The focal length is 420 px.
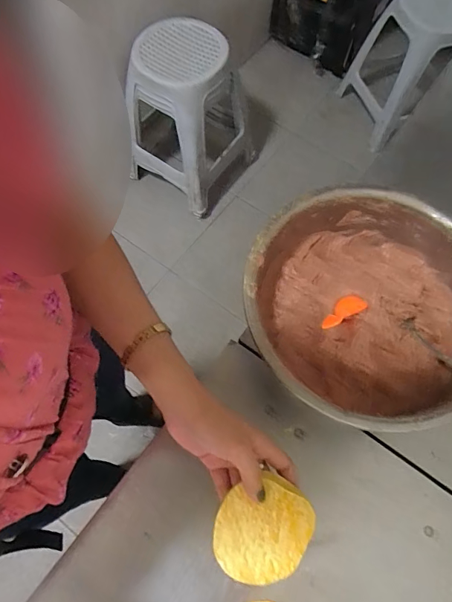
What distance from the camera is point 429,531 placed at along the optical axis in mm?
480

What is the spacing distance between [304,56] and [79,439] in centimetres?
186.3

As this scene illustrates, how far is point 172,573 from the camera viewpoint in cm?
47.2

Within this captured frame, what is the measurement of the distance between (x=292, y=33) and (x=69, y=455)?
6.360 feet

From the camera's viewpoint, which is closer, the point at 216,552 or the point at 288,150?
the point at 216,552

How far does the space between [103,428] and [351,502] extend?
91.9 centimetres

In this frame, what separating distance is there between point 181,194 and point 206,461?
1.284 metres

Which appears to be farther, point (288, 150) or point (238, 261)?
point (288, 150)

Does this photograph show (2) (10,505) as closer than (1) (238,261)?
Yes

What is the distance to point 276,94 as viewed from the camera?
168.2cm

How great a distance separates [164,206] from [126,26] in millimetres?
568

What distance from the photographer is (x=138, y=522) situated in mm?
484

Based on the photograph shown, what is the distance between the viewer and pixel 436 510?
0.488 m

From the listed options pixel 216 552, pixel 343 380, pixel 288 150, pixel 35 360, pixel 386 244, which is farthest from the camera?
pixel 288 150

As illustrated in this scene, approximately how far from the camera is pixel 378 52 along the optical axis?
1503 millimetres

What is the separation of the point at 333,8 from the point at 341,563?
5.889 ft

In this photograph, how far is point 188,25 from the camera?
3.841 ft

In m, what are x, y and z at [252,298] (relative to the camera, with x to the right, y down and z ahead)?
(0.029, -0.003, 0.461)

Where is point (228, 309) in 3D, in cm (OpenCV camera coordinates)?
(0.9, 2.8, 139.6)

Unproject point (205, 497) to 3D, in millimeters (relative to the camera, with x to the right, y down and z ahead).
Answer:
(-25, 240, 514)

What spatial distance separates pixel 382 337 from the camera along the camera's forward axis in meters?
0.457

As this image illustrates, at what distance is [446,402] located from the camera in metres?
0.429

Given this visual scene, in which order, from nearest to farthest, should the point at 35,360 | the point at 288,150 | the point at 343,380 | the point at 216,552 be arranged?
the point at 35,360 < the point at 216,552 < the point at 343,380 < the point at 288,150
